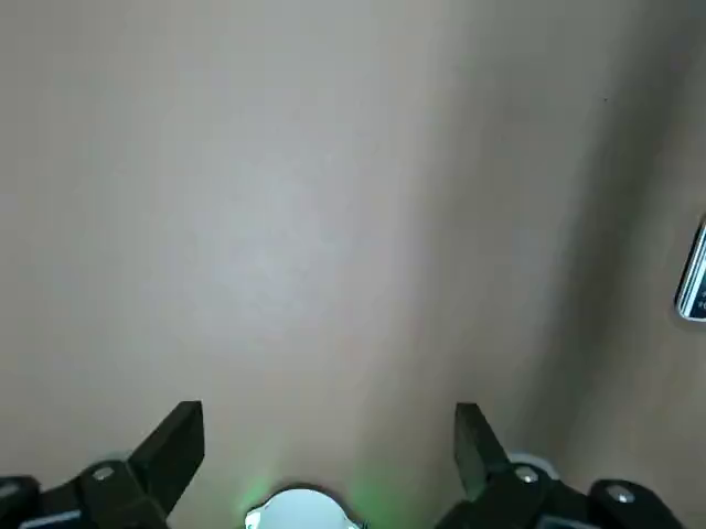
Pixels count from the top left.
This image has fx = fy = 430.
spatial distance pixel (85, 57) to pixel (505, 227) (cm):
57.3
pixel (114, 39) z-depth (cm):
51.8
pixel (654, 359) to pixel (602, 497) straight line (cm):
64.8
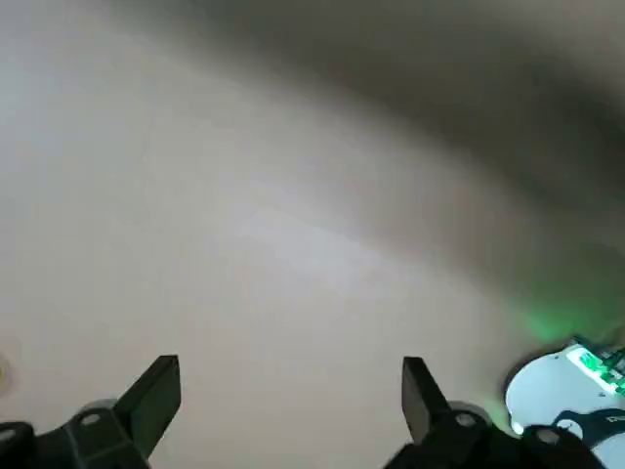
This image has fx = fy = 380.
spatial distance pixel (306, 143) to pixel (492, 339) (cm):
42.3
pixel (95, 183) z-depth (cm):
44.3
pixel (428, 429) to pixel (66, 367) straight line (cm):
57.5
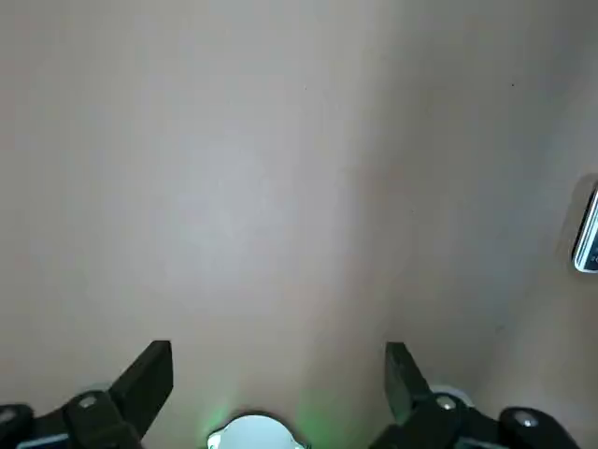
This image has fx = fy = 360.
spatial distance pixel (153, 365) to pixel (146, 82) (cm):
52.0
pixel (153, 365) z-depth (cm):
12.3
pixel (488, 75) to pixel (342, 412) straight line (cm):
61.7
